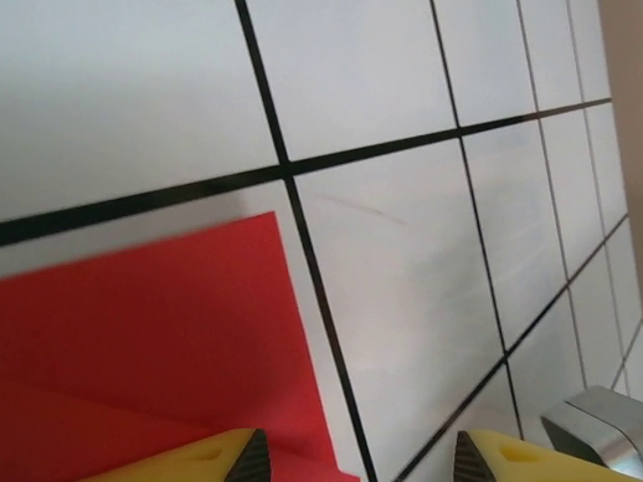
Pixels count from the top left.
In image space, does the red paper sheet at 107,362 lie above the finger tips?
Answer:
Yes.
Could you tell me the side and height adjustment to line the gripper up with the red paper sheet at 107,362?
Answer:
The move is 1.8 inches left and 0.8 inches up.
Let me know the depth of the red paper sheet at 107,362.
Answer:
That's 3.4 inches.
